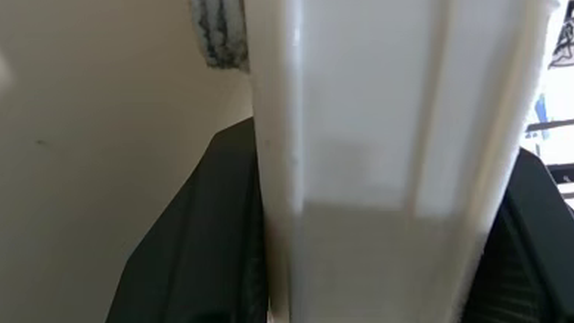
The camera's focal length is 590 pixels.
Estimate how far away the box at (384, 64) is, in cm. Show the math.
Actual span ≈ 3.0 cm
Opposite edges: (250, 64), (548, 64)
Apparent span = 548 - 250 = 298 px
Distance = focal length * actual span / apparent span = 590 * 3.0 / 298 = 5.9 cm
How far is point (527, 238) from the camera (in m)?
0.063
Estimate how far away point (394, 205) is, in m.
0.063
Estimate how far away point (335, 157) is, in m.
0.060
